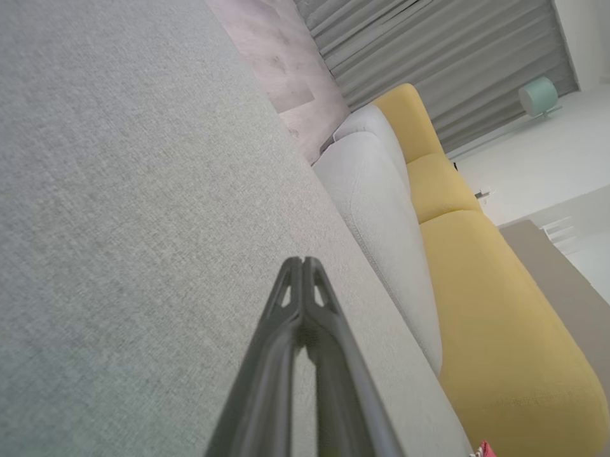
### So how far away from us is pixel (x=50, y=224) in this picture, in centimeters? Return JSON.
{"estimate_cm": 11.8}

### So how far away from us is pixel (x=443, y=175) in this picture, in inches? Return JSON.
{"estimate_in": 82.0}

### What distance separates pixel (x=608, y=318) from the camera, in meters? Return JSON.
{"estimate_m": 1.023}

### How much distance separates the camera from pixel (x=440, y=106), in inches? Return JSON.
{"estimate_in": 130.4}

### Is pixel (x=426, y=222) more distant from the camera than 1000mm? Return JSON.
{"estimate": true}

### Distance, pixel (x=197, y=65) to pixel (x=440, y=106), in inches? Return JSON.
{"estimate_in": 141.4}

